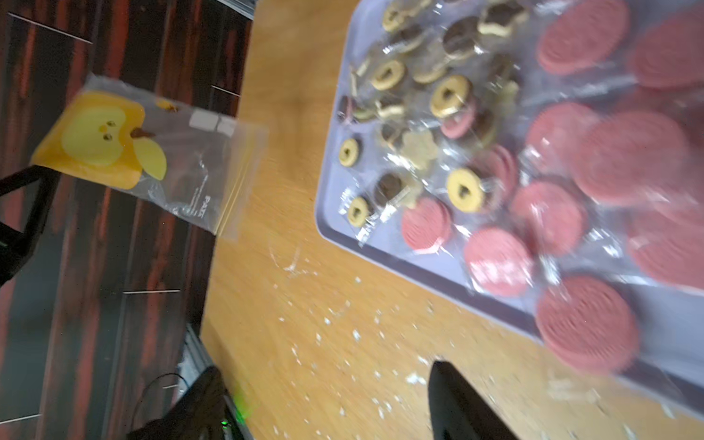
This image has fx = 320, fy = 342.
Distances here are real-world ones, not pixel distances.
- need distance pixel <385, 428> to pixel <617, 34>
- 322 millimetres
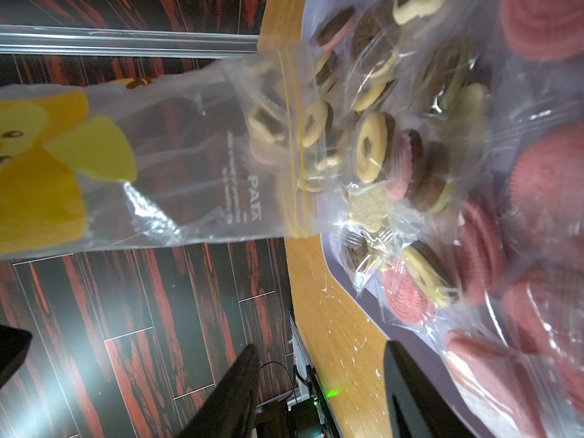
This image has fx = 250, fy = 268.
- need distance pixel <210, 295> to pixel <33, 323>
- 400 millimetres
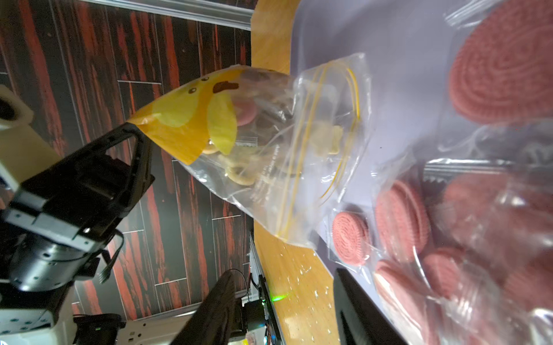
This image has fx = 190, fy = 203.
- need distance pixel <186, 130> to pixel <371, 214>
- 159 millimetres
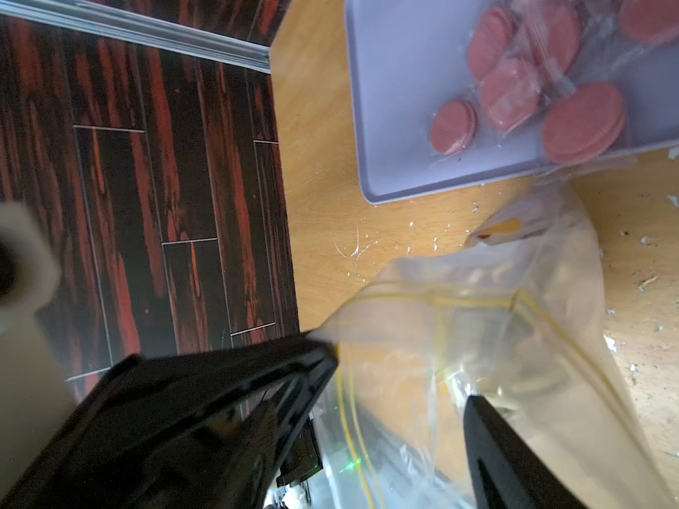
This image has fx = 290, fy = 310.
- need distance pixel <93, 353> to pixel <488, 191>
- 791 millimetres
